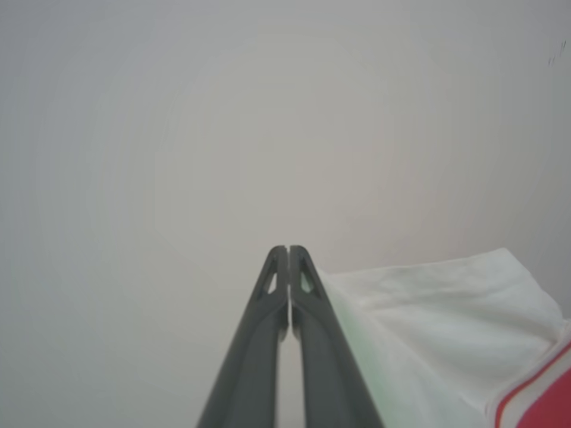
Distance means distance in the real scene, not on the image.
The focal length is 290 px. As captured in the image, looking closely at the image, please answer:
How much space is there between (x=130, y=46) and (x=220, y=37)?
0.12m

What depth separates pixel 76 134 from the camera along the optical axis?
0.38 m

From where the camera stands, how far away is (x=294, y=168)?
16.23 inches

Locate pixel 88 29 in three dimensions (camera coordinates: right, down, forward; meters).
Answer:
(-0.264, -0.248, 0.378)

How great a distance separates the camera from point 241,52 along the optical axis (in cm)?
40.1

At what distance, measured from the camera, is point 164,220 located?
1.305 feet

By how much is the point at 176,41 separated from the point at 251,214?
0.847 feet

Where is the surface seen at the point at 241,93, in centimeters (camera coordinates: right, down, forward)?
(-6.1, -16.8, 40.3)

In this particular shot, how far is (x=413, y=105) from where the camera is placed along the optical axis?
1.401 ft

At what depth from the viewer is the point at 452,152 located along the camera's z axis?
43.4 centimetres

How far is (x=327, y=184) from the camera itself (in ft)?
1.37

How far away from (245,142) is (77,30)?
268 millimetres

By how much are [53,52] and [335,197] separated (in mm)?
428

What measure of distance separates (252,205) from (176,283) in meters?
0.15

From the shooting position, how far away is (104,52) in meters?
0.38

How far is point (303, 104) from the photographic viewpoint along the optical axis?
41.1 cm

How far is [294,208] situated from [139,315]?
256 mm

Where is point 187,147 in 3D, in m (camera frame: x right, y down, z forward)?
(-0.134, -0.092, 0.399)
